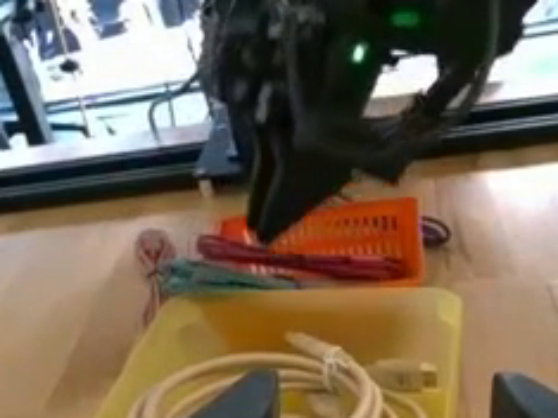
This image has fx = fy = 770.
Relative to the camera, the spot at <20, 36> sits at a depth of 93 in.
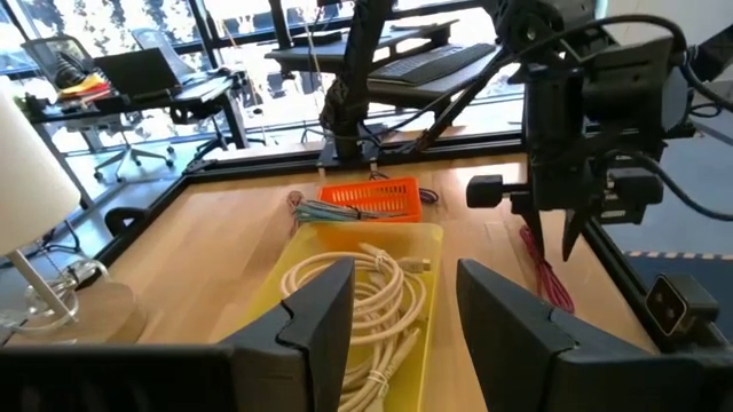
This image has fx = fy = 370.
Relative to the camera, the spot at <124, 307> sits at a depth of 18 in.
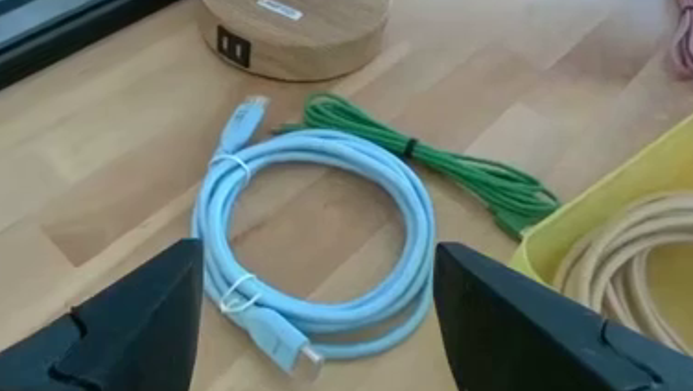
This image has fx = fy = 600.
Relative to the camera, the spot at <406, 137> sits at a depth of 15 in.
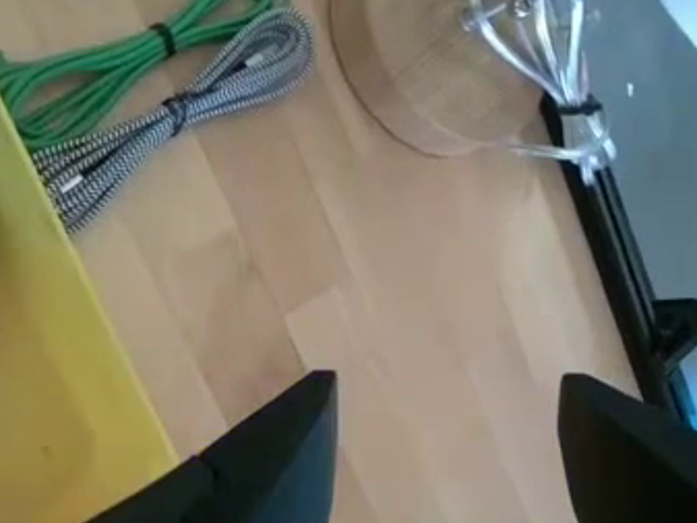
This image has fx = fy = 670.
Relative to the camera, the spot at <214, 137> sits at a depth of 13 in.
